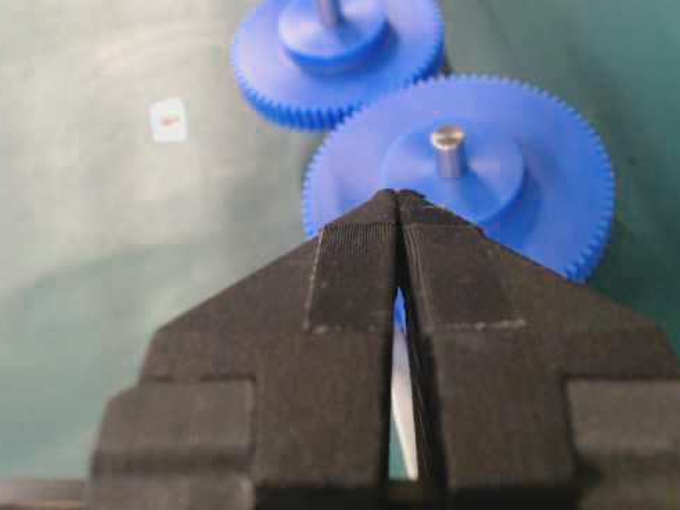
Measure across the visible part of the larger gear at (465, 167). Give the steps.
Real span ≈ 12.1 cm
Opposite edges: (323, 144), (613, 191)
Span in the image = √((613 - 323)² + (191 - 144)²) = 294 px
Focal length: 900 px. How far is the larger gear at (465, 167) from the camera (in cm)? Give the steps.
Depth = focal length · real span / span in the image = 900 · 12.1 / 294 = 37.0 cm
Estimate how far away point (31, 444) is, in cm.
37.3
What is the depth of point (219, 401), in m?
0.087
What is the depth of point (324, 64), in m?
0.403
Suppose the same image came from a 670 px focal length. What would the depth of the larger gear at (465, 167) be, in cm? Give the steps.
Depth = focal length · real span / span in the image = 670 · 12.1 / 294 = 27.6 cm
